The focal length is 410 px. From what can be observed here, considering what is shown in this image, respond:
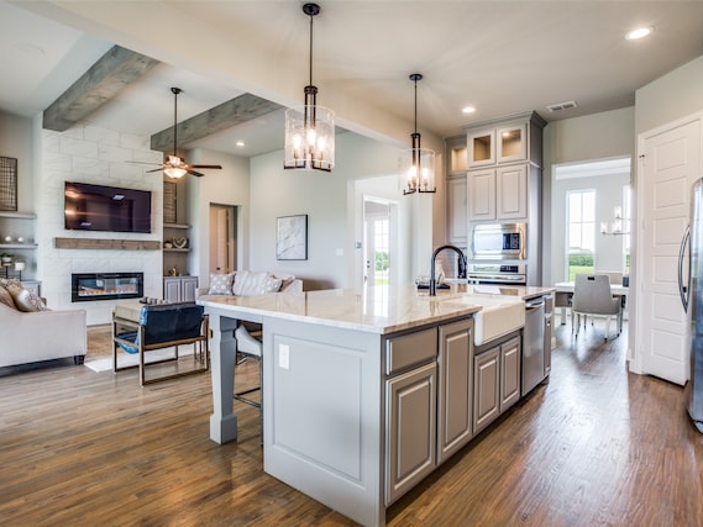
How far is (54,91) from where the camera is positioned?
5314 mm

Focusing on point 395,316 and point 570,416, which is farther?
point 570,416

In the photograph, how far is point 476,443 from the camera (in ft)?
8.15

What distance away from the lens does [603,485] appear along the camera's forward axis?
6.69ft

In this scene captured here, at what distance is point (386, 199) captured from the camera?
7.91 metres

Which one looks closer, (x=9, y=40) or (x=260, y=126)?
(x=9, y=40)

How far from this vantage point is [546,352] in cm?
364

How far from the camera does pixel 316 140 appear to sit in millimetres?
2804

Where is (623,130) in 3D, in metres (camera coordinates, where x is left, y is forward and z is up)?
(-3.23, 4.85, 1.58)

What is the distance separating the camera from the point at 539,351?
11.1 feet

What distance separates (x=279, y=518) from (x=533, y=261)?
4.44 metres

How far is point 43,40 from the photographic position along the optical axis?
397cm

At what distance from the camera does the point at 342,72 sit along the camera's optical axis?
12.8 ft

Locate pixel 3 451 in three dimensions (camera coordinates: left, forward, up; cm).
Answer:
(200, 236, -108)

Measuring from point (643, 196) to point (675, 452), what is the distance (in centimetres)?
258

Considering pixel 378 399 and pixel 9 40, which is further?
pixel 9 40

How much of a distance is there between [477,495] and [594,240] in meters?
7.83

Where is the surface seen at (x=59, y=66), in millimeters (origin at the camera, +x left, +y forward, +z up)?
(3231, 4553, 2191)

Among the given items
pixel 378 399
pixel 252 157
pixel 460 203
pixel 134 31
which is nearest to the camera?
pixel 378 399

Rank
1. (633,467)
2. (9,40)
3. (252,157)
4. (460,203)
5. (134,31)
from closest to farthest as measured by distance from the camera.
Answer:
(633,467) → (134,31) → (9,40) → (460,203) → (252,157)

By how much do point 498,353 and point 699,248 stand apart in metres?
1.47

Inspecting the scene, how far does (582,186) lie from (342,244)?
17.3ft

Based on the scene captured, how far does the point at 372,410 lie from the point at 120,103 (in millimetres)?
5738
